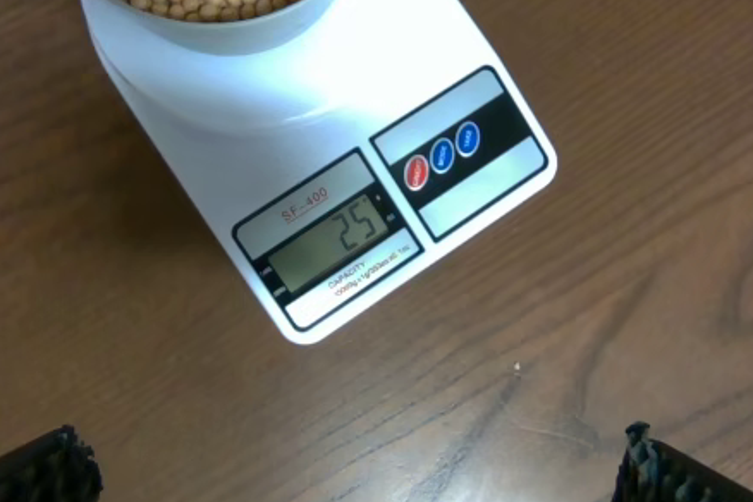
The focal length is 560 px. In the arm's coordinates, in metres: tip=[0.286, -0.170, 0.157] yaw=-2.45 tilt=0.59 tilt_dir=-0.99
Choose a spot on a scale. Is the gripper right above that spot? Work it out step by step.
Scale: pixel (320, 104)
Going straight down, the gripper lands at: (329, 392)
Gap right in the picture ~ -0.007 m
Gap up in the picture ~ 0.123 m
Picture right, in the arm's axes = (cos(yaw), sin(yaw)) = (cos(-2.45), sin(-2.45)) = (-0.770, -0.638)
Picture up, in the arm's axes = (-sin(yaw), cos(yaw)) = (0.638, -0.770)
Move = gap right * picture right + gap up * picture up = -0.007 * (-0.770, -0.638) + 0.123 * (0.638, -0.770) = (0.084, -0.090) m
New position = tip + move = (0.286, -0.170) + (0.084, -0.090) = (0.370, -0.260) m
Length of the move = sqrt(0.084**2 + (-0.090)**2) = 0.123 m
Lined up (within 0.02 m)? 0.123 >= 0.02, so no
